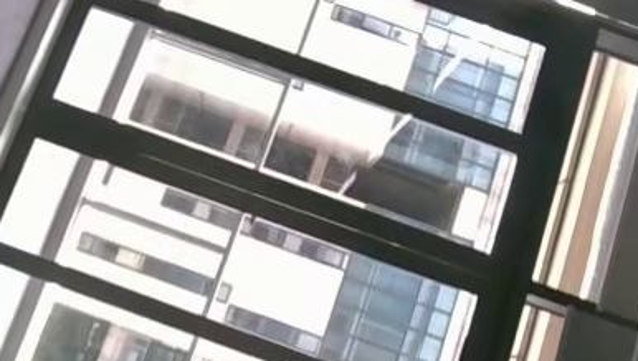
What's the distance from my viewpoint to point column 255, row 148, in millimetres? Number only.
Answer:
3161
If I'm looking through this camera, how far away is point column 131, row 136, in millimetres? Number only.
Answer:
3105
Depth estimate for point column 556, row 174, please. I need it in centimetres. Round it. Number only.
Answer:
320
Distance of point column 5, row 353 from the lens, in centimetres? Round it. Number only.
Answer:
280
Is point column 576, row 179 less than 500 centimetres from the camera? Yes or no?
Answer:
Yes.
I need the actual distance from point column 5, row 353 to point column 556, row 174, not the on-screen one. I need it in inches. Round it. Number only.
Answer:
97
